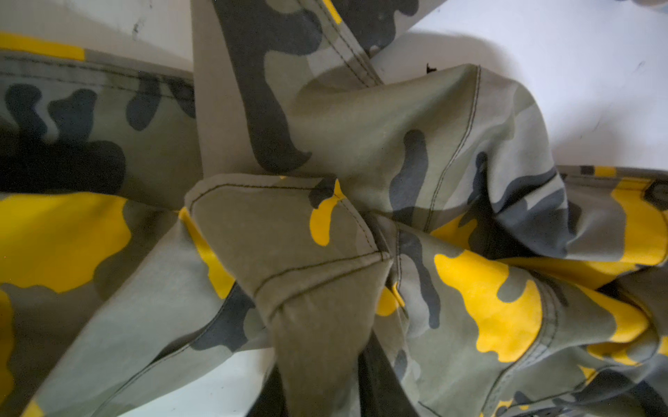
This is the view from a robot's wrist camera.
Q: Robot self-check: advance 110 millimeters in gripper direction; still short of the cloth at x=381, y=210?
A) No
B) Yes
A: A) No
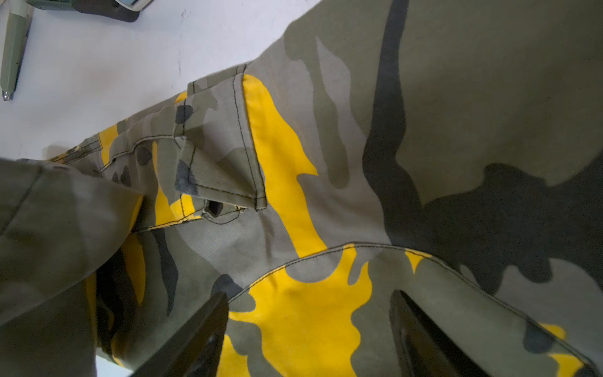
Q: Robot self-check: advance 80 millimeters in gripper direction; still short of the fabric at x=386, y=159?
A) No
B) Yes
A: A) No
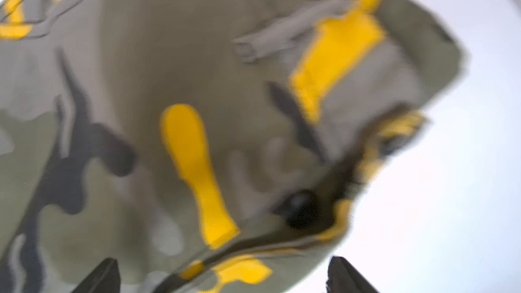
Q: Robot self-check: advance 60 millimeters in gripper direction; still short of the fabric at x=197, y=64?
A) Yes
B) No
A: A) Yes
